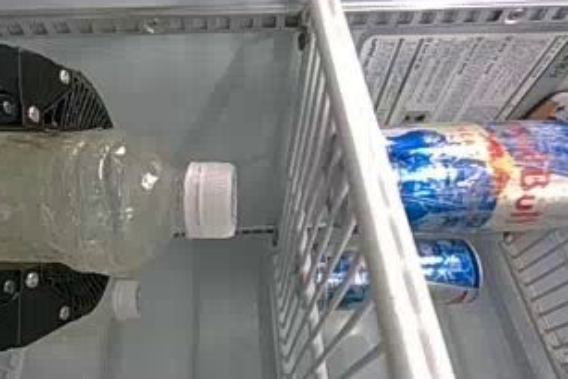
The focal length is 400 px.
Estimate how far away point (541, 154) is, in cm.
17.4
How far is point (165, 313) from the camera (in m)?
0.463
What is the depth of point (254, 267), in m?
0.490
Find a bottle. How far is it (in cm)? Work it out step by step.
Pixel: (74, 200)
Endpoints: (72, 134), (72, 267)
Apparent span = 267 - 134 = 133 px
Real span ~ 4.8 cm
Depth = focal length * real span / apparent span = 400 * 4.8 / 133 = 14.4 cm
